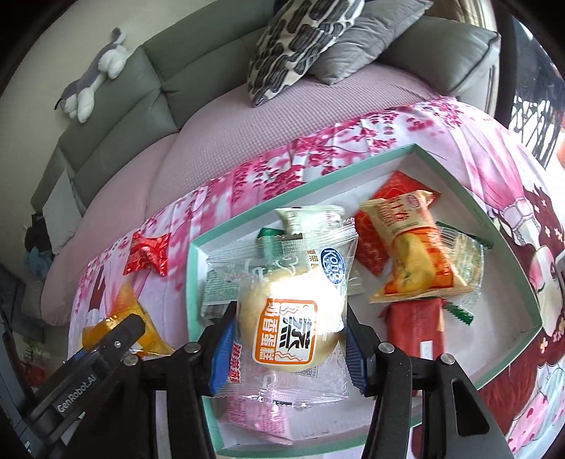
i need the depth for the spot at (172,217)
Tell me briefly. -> Approximately 34 centimetres.
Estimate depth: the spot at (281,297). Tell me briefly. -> It's 9 centimetres away.
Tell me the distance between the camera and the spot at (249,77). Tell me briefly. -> 40 centimetres.
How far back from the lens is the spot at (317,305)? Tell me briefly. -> The spot at (317,305) sits about 9 centimetres away.
